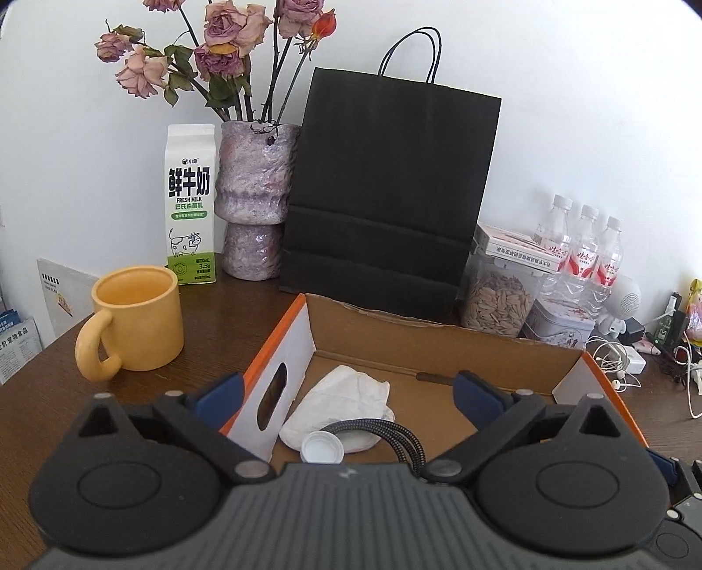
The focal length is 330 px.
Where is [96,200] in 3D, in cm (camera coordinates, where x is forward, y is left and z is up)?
(60.4, 61.9, 22.8)

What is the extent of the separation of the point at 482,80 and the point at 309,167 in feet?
1.04

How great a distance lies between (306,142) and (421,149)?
152 millimetres

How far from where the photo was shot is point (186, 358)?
31.2 centimetres

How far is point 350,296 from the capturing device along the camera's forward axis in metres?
0.47

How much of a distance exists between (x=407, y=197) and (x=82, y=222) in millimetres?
812

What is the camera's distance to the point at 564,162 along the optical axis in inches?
17.18

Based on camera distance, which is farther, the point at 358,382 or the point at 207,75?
the point at 207,75

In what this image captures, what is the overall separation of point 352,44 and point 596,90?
1.425ft

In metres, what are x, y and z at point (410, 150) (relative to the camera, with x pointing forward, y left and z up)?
(0.386, -0.079, 0.183)

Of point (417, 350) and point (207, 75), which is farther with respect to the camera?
point (207, 75)

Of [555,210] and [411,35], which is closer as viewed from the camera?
[411,35]

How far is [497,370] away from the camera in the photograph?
0.33m

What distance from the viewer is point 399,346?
0.33 metres

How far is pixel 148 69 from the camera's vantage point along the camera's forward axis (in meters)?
0.28

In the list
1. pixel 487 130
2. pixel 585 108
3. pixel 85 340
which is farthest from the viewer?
pixel 585 108

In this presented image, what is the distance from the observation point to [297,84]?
0.45m

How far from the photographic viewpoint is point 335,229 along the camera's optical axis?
1.452ft

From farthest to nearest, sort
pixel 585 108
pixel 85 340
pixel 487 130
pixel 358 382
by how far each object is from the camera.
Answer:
1. pixel 585 108
2. pixel 487 130
3. pixel 358 382
4. pixel 85 340

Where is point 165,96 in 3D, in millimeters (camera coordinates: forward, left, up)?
(334, 248, 266)

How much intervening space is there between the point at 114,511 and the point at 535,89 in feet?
2.06

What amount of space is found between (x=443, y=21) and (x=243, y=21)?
32.6 cm

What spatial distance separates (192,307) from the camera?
0.41 metres
